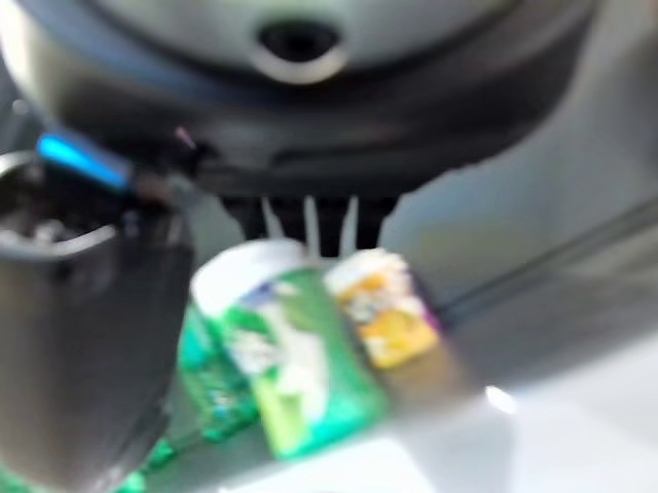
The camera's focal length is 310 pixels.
Is the distance from the camera to point <623, 320> smaller than the distance from the camera to point <101, 375>? Nope
what depth is point <601, 290> at
Answer in cm. Roughly is fine. The camera is 13 cm from point <601, 290>.
Next: depth of point <473, 357> minus depth of point <586, 354>. Answer in cm. Roughly is fine. About 5 cm further away.
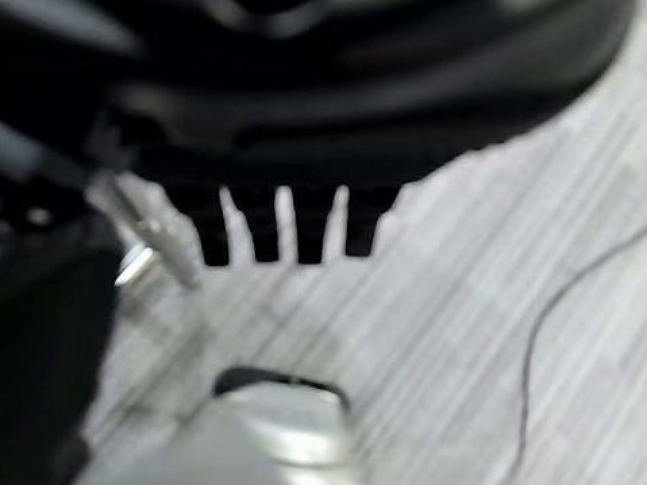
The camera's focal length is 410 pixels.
Is the distance from the camera to point <497, 169> smaller than the distance from the camera to point <339, 180>? Nope
what depth is point <181, 227> at
Answer in cm. Roughly is fine. The camera is 55 cm from point <181, 227>.
